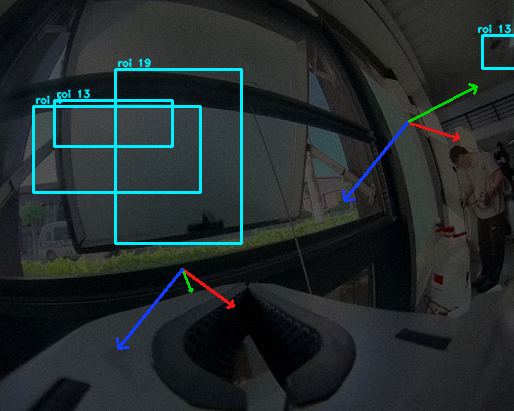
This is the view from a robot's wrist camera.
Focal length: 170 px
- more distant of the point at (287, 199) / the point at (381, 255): the point at (287, 199)
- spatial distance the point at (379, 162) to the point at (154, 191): 623 mm
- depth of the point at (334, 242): 239 mm
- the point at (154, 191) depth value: 419 mm
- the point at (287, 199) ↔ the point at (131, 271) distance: 610 mm
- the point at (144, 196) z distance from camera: 406 mm
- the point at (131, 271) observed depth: 125 mm
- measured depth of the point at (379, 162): 394 mm
